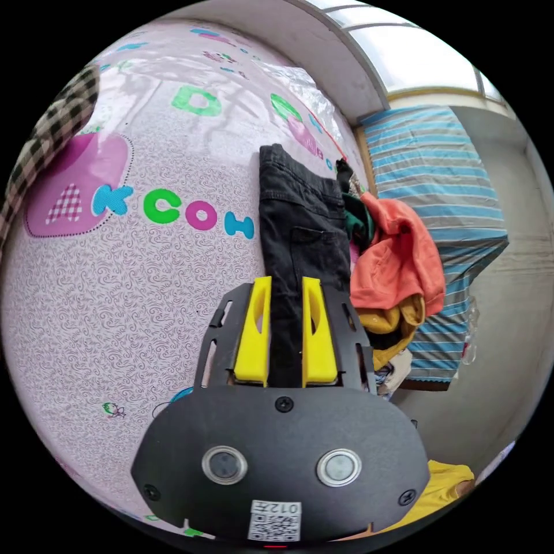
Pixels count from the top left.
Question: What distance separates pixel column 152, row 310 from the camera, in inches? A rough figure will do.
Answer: 5in

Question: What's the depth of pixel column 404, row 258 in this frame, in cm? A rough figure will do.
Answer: 40cm

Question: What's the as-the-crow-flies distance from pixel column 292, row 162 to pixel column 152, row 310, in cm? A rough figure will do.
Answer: 30cm

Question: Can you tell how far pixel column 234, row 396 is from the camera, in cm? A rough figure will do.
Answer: 5cm

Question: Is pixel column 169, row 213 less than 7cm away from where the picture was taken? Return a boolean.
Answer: false

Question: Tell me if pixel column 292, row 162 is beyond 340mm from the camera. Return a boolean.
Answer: false

